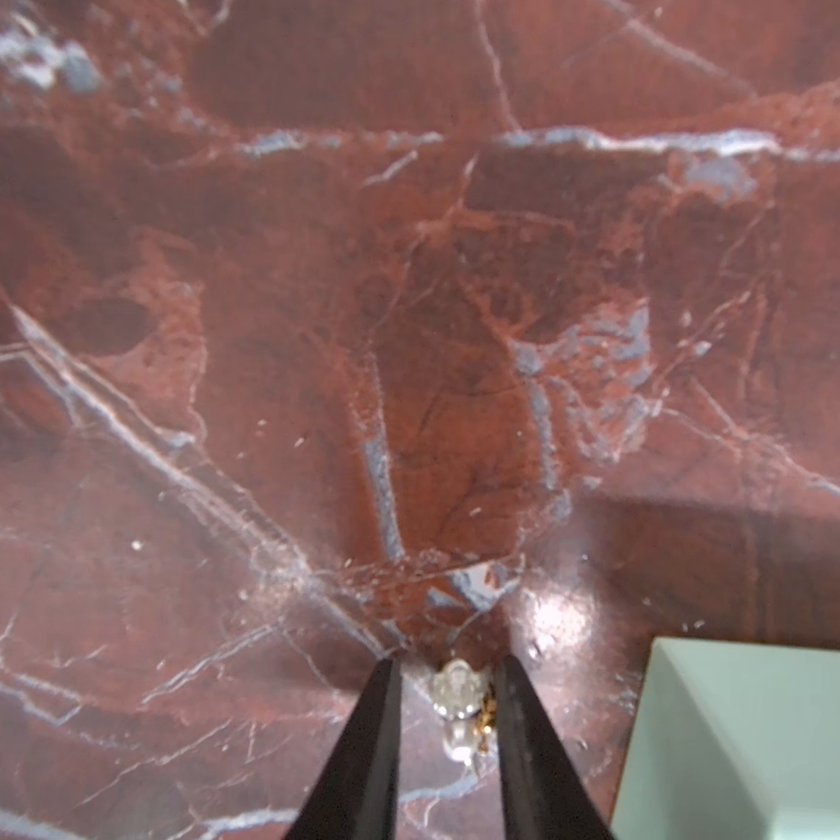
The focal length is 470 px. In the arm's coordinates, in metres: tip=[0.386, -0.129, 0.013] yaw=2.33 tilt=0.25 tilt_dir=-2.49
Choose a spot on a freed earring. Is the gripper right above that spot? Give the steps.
Freed earring: pixel (458, 698)
Where the gripper would land: (448, 684)
Offset right in the picture: about 0.001 m
Offset up in the picture: about -0.001 m
Picture right, in the arm's axes = (cos(yaw), sin(yaw)) = (cos(2.33), sin(2.33)) = (-0.688, 0.725)
Picture up, in the arm's axes = (-sin(yaw), cos(yaw)) = (-0.725, -0.688)
Move = offset right * picture right + offset up * picture up = 0.001 * (-0.688, 0.725) + (-0.001) * (-0.725, -0.688) = (0.000, 0.001) m
Target = tip + move = (0.386, -0.129) + (0.000, 0.001) = (0.386, -0.128) m
Distance to move = sqrt(0.000^2 + 0.001^2) = 0.001 m
Lined up (within 0.02 m)? 0.001 < 0.02, so yes
